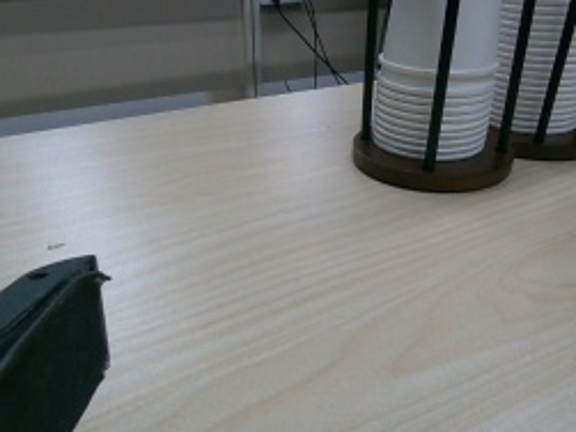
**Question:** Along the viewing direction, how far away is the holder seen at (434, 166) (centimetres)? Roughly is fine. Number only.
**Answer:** 30

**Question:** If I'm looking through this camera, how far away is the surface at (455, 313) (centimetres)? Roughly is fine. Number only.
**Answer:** 20

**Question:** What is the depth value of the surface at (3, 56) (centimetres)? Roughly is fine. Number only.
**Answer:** 143

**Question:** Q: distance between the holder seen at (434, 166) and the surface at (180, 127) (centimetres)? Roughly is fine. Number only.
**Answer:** 21

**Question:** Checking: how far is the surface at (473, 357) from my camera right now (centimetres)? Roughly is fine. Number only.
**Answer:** 18

